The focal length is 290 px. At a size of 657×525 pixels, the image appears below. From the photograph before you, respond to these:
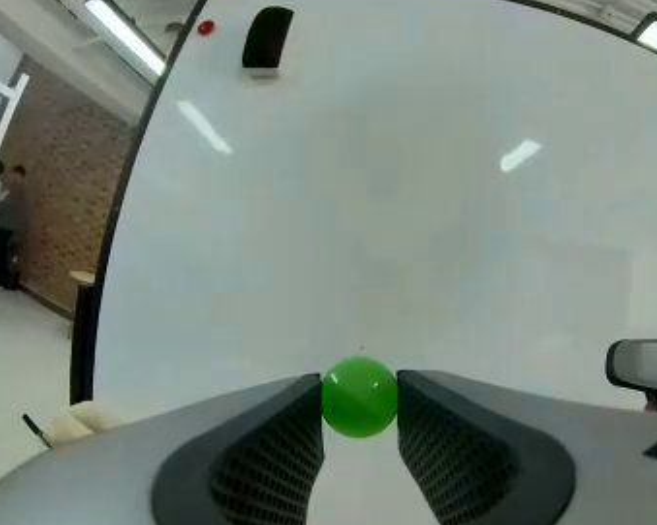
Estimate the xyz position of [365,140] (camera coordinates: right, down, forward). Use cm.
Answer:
(4.3, -14.7, 32.9)

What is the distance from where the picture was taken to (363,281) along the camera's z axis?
0.318 metres

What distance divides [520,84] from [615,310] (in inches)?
13.00

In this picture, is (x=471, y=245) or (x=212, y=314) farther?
(x=212, y=314)

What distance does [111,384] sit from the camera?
0.360 m

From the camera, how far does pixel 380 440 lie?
304mm

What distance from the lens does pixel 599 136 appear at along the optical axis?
0.281 metres

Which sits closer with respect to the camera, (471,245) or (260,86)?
(471,245)

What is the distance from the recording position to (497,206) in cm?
30.1

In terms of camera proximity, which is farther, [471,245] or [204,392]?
[204,392]

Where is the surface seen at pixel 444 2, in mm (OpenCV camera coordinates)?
(174, -405, 328)

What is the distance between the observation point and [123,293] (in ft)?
1.197

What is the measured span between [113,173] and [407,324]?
3.669 meters

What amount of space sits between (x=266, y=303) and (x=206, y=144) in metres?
0.224

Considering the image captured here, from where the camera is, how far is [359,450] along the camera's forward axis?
1.008ft

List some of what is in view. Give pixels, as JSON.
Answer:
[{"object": "small green ball magnet", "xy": [361, 396]}]

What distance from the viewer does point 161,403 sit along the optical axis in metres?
0.346

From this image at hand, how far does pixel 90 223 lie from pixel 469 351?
3512 millimetres
